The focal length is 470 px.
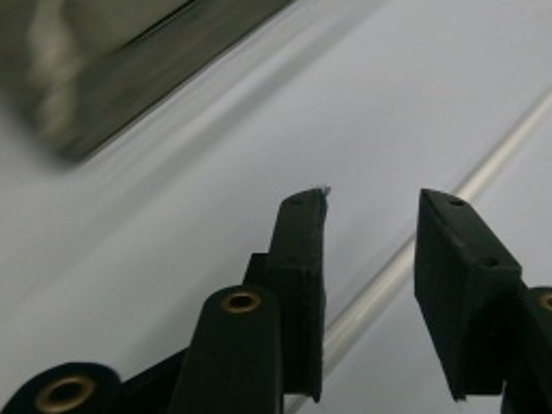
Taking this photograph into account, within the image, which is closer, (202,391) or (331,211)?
(202,391)

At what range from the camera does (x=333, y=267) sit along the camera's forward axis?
6.18 inches

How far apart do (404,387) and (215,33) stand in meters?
0.148

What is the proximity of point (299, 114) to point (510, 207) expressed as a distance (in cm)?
8.7

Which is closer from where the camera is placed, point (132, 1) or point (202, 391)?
point (202, 391)

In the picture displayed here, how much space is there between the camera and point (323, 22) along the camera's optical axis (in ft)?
0.677

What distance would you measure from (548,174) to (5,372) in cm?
19.5

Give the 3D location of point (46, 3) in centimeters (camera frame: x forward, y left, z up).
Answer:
(13.4, 6.2, 5.6)

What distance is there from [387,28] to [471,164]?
75 mm

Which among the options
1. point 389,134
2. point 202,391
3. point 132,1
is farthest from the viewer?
point 389,134

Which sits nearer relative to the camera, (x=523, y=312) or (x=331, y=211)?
(x=523, y=312)

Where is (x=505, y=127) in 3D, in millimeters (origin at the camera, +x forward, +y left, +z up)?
(174, -91, 31)

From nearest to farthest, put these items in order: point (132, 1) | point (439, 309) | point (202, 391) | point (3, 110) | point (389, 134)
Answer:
point (202, 391), point (439, 309), point (132, 1), point (389, 134), point (3, 110)

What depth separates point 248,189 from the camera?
173mm

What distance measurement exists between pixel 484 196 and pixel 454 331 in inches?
3.94

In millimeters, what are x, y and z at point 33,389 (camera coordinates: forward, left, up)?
(62, 30, -23)

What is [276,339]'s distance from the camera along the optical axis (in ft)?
0.212

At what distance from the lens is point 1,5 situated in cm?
12.7

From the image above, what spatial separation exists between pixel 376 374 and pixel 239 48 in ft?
0.470

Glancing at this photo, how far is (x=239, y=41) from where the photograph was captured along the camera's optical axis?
0.202 m

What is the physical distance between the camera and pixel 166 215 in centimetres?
17.2

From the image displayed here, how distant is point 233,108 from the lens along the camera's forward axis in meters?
0.190

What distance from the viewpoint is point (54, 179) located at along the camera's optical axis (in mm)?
182
